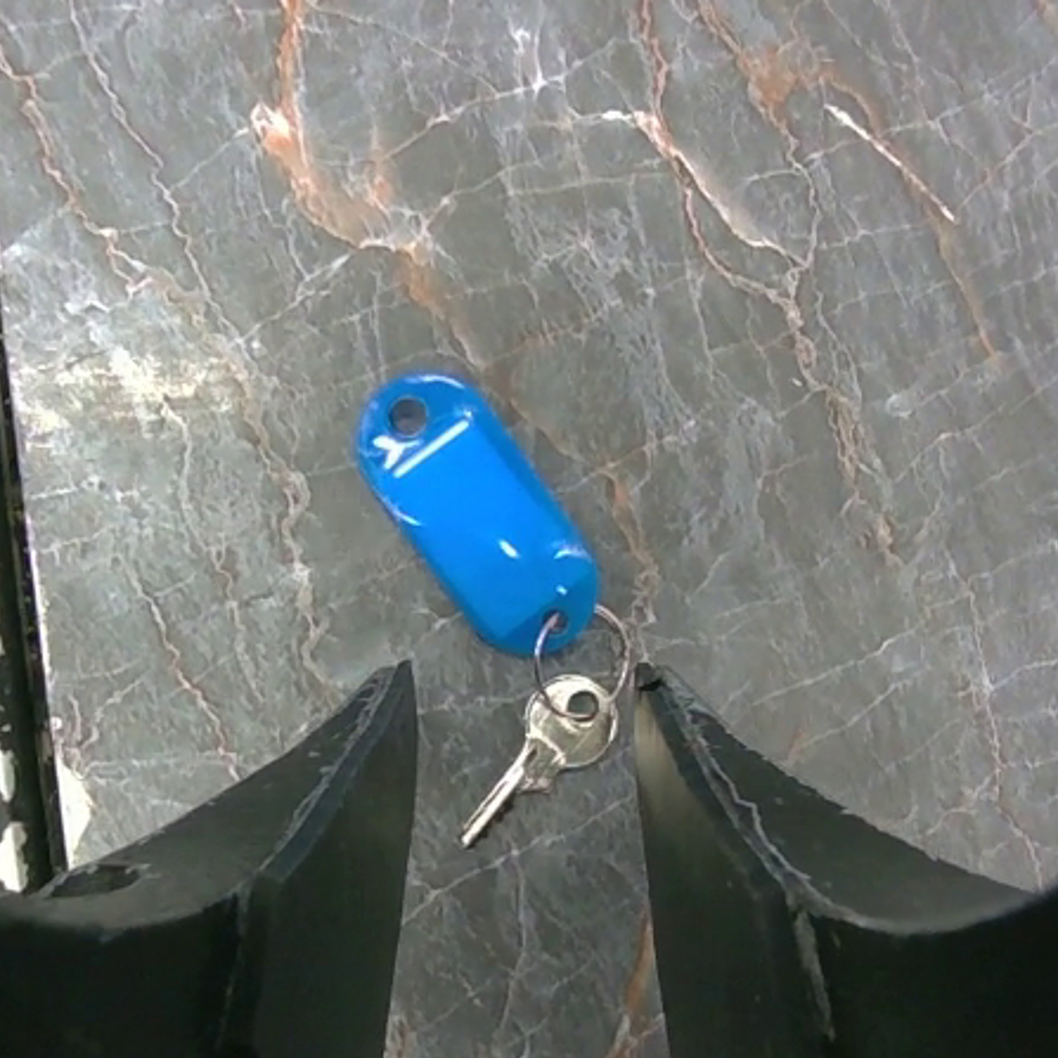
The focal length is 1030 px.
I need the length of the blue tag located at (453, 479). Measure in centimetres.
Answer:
4.9 centimetres end to end.
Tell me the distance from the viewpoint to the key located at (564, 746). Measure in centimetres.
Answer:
Maybe 16.5 centimetres.
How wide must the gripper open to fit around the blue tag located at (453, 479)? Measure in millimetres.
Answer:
It measures about 21 millimetres.
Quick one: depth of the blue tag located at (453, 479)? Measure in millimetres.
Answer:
Depth: 155 millimetres.
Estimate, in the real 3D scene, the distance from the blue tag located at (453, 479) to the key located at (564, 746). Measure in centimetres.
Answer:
I get 4.7 centimetres.
